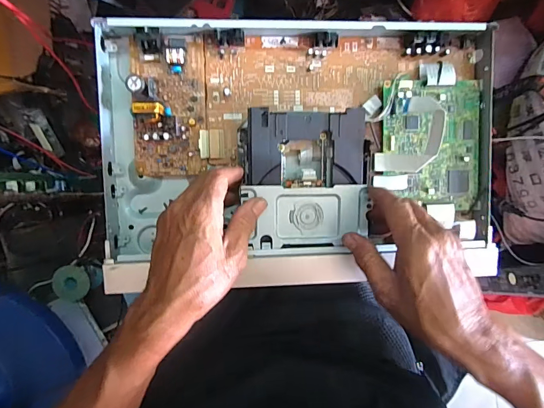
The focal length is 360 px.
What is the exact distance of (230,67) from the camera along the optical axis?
391mm

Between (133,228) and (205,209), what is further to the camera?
(133,228)

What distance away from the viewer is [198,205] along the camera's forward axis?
1.010ft

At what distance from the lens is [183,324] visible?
0.993ft

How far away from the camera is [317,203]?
378 millimetres

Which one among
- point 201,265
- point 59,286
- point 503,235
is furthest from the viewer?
point 503,235

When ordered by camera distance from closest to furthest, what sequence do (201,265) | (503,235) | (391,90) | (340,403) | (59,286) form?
(201,265), (340,403), (391,90), (59,286), (503,235)

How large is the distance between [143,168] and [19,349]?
364 millimetres

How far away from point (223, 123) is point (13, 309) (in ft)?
1.37

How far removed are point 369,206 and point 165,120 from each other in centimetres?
23.5

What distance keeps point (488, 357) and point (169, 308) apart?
26.0 cm

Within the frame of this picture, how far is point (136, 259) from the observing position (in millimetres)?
377

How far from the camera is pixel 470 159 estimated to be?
0.41 m

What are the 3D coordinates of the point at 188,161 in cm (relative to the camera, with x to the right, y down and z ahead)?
(-9.1, -4.6, 39.3)

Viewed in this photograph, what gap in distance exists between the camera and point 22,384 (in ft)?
1.72

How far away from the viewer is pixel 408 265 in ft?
0.99

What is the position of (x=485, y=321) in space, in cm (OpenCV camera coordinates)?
(17.7, 9.7, 29.9)

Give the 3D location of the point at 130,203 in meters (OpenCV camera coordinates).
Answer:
(-0.158, 0.000, 0.404)

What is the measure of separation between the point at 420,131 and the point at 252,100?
0.620ft

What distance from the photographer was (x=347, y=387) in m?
0.35

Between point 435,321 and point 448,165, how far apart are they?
190 millimetres

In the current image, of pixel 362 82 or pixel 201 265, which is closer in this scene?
pixel 201 265
